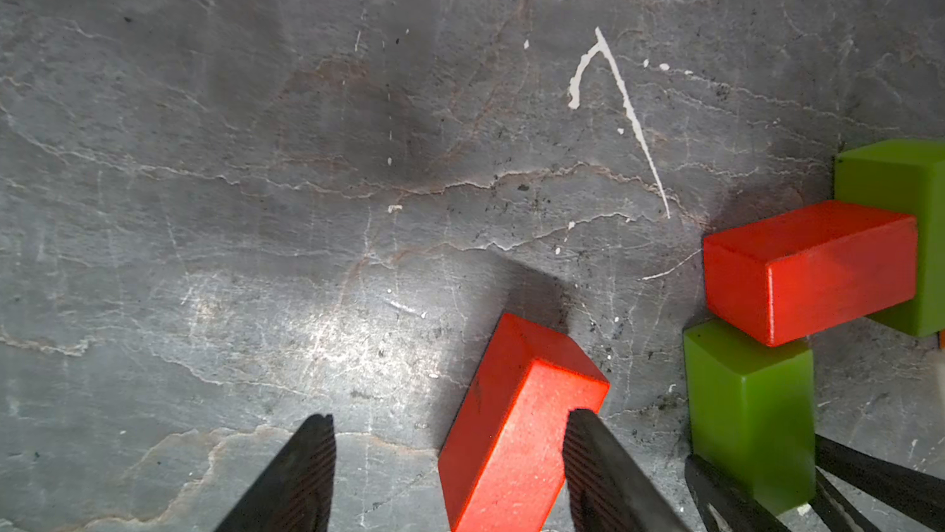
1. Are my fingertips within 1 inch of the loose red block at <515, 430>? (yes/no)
no
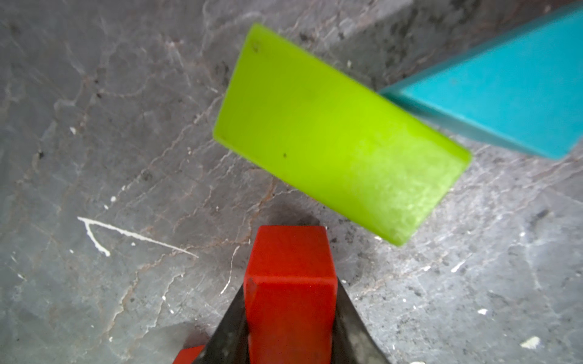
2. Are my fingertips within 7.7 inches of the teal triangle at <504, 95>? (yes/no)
yes
